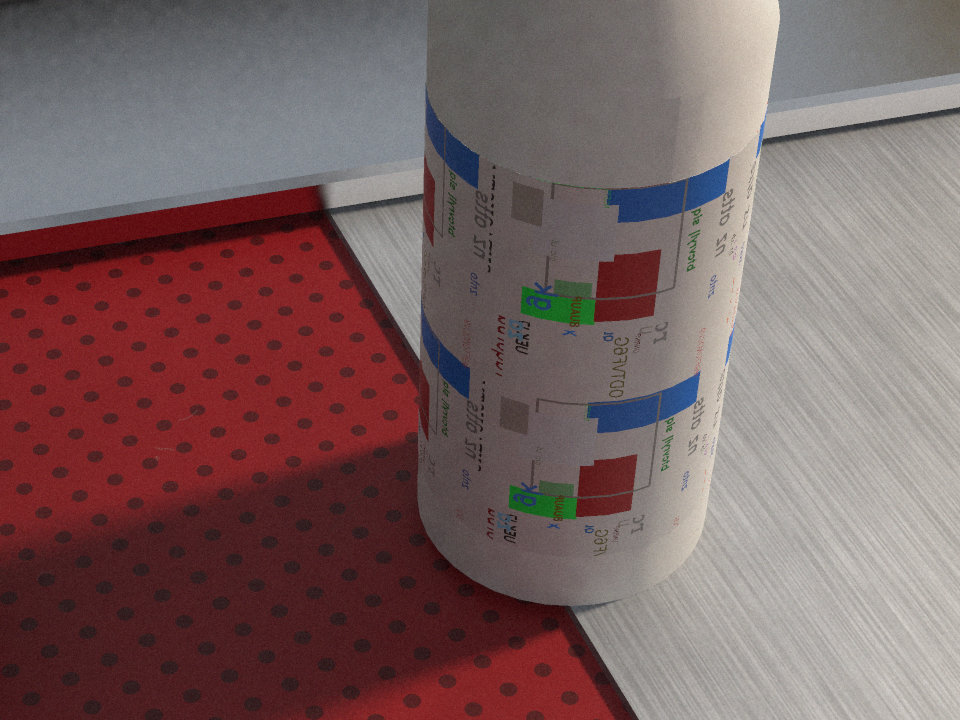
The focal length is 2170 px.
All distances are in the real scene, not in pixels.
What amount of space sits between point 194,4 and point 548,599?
0.737ft

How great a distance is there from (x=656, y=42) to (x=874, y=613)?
5.84 inches

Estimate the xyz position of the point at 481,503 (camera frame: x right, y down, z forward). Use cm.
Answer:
(0.0, 2.9, 44.1)

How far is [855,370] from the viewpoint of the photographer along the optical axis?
0.51 meters

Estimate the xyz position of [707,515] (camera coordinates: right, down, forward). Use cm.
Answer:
(5.0, 3.4, 47.4)

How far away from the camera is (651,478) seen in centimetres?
43.3

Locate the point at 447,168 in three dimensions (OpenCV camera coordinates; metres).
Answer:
(-0.006, -0.035, 0.396)

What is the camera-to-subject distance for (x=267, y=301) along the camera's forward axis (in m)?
0.53

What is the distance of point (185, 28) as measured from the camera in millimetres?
586

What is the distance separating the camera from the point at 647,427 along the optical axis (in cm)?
42.2

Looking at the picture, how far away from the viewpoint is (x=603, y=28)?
0.36 meters

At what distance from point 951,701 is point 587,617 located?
7.5cm

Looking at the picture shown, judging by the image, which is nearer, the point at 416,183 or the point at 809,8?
the point at 416,183

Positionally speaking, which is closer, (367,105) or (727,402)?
(727,402)

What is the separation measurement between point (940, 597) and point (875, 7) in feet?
0.69

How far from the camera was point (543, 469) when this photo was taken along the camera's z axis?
1.402 feet

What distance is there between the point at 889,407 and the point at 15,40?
251 mm

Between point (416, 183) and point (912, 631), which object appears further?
point (416, 183)

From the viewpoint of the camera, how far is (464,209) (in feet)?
1.30

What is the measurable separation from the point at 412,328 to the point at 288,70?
0.10m

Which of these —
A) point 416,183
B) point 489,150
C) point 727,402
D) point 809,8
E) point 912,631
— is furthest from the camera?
point 809,8

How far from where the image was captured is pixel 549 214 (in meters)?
0.39

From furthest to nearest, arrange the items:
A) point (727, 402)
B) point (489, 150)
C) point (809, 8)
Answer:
point (809, 8) → point (727, 402) → point (489, 150)
